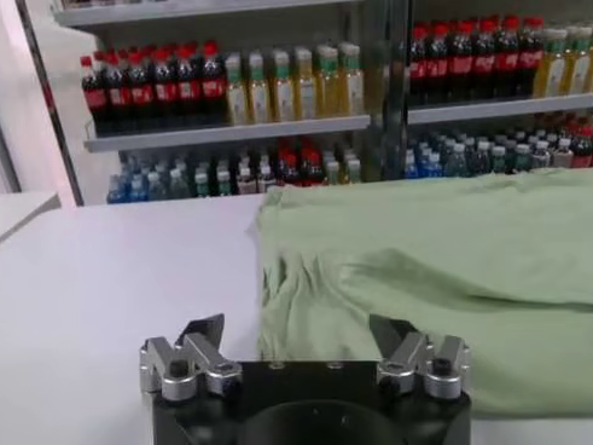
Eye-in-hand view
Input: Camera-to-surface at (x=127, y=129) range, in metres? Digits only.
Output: 1.21
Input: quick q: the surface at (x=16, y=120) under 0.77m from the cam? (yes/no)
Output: No.
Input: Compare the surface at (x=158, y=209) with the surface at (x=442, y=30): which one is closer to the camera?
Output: surface at (x=158, y=209)
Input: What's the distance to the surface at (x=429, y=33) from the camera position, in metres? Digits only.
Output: 1.22
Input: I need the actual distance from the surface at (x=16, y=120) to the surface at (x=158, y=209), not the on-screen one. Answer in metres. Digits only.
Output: 1.84
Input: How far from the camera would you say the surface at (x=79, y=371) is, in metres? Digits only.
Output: 0.23
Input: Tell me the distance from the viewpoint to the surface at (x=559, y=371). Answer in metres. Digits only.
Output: 0.22
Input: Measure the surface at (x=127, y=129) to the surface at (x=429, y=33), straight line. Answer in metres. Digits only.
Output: 0.97
